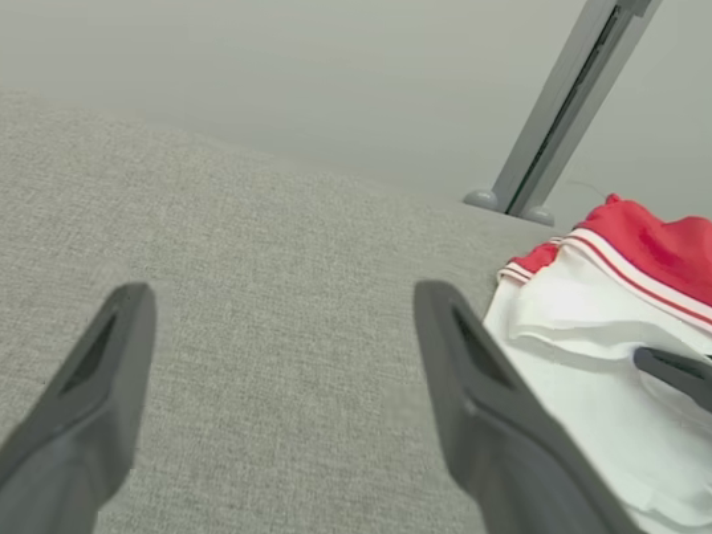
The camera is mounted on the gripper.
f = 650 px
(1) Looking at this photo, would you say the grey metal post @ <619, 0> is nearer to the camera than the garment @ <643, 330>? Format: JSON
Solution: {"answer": false}
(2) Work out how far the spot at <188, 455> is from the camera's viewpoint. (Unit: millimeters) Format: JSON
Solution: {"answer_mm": 203}
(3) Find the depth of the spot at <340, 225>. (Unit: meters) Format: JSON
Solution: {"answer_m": 0.357}
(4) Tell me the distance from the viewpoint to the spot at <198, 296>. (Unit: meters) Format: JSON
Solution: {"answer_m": 0.266}
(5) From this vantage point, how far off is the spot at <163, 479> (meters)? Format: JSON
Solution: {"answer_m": 0.194}
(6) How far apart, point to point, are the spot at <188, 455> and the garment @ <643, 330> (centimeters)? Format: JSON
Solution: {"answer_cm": 21.3}
